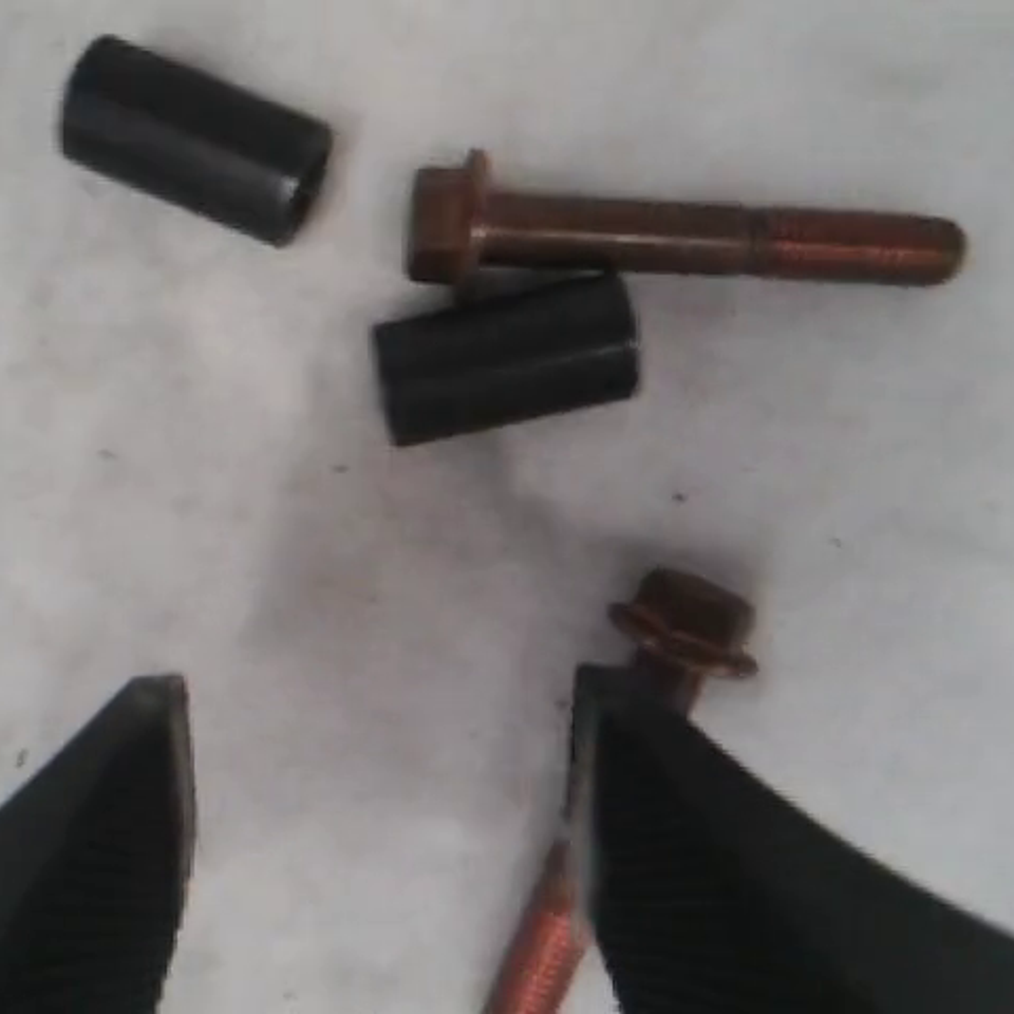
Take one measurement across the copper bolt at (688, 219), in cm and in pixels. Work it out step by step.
Physical size ≈ 7.2 cm
Edge pixels: (410, 218), (949, 220)
Size in pixels = √((949 - 410)² + (220 - 218)²) = 539 px
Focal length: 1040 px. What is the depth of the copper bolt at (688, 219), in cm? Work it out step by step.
Distance from the camera = focal length × physical size / size in pixels = 1040 × 7.2 / 539 = 13.9 cm
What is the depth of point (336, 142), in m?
0.147
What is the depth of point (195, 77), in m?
0.140
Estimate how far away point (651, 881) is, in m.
0.093
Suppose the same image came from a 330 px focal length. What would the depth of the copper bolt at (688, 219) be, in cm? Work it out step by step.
Distance from the camera = focal length × physical size / size in pixels = 330 × 7.2 / 539 = 4.4 cm
